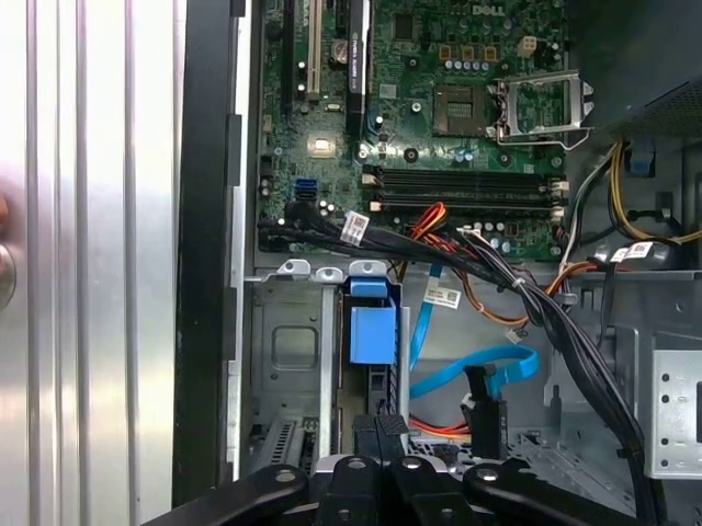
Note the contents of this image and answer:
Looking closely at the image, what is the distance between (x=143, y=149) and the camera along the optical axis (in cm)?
35.7

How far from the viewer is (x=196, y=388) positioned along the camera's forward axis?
183 mm

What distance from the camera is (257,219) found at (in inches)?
13.29

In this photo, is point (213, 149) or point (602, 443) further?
point (602, 443)

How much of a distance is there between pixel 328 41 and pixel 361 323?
0.251 metres

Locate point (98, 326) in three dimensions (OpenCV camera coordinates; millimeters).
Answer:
(-205, 48, 354)

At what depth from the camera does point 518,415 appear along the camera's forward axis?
361 millimetres

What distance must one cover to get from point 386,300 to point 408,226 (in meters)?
0.122

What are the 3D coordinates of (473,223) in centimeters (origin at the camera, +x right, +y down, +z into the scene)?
(9.8, -3.5, 34.2)

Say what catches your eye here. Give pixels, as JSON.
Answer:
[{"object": "blue flat wire", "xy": [510, 353]}]

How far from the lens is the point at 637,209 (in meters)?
0.361

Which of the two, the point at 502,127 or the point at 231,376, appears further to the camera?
the point at 502,127

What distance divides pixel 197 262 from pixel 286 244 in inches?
6.20

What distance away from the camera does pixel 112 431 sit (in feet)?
1.161

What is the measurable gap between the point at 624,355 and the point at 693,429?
5.54 inches

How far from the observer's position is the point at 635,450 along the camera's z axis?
0.741 ft

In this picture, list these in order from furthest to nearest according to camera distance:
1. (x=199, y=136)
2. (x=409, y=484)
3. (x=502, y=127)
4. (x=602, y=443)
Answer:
(x=502, y=127) > (x=602, y=443) > (x=199, y=136) > (x=409, y=484)

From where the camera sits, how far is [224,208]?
7.29 inches
